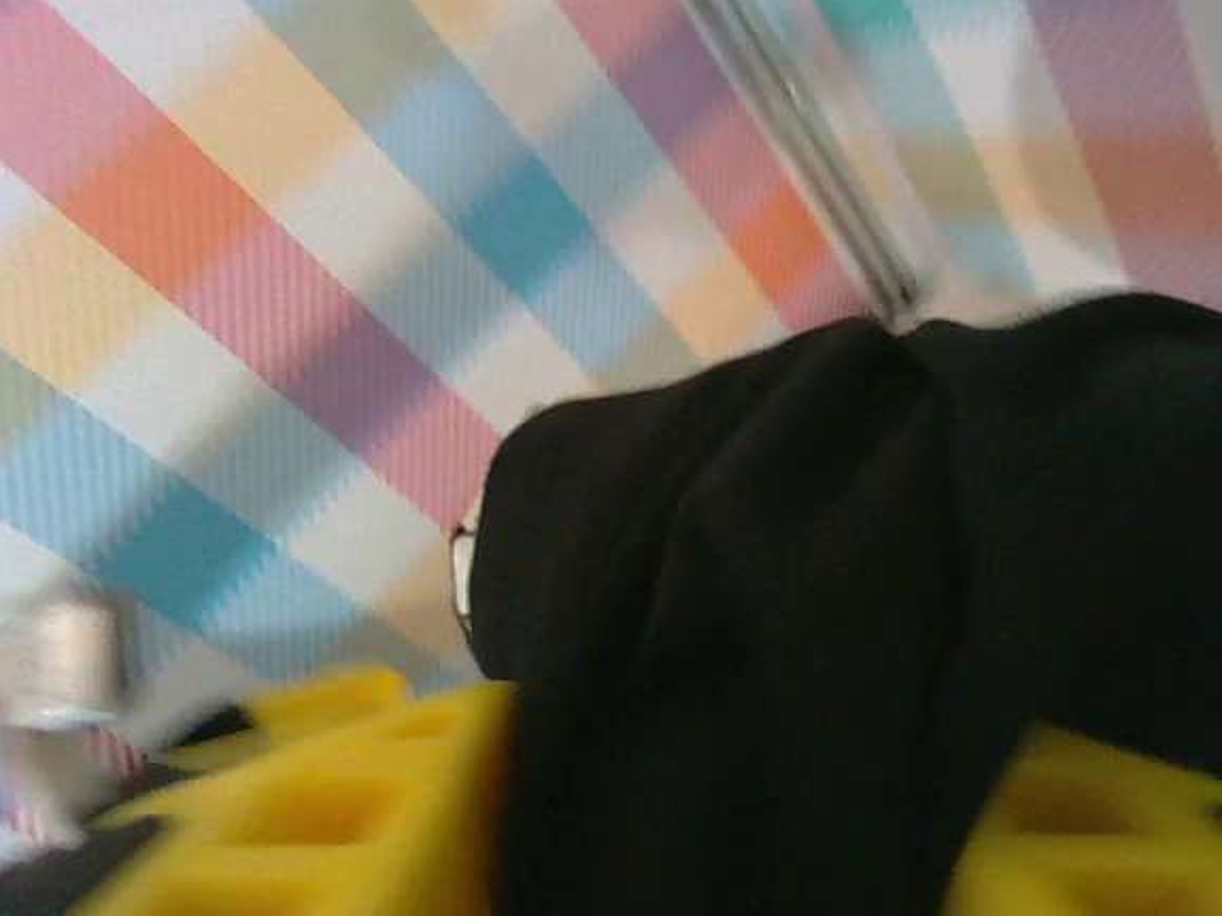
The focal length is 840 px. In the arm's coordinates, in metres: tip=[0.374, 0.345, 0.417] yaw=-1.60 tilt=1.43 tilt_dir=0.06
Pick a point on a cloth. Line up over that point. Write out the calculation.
Cloth: at (785, 587)
Spot straight below the gripper: (681, 723)
Offset right in the picture ≈ 0.020 m
Offset up in the picture ≈ 0.001 m
Picture right, in the arm's axes = (cos(yaw), sin(yaw)) = (cos(-1.60), sin(-1.60)) = (-0.029, -1.000)
Picture up, in the arm's axes = (-sin(yaw), cos(yaw)) = (1.000, -0.029)
Move = offset right × picture right + offset up × picture up = 0.020 × (-0.029, -1.000) + 0.001 × (1.000, -0.029) = (0.000, -0.020) m
Goal = tip + move = (0.374, 0.345) + (0.000, -0.020) = (0.374, 0.325) m
Length of the move = √(0.000² + (-0.020)²) = 0.02000 m
Lined up already (within 0.02 m)? 0.02000 ≥ 0.02, so no
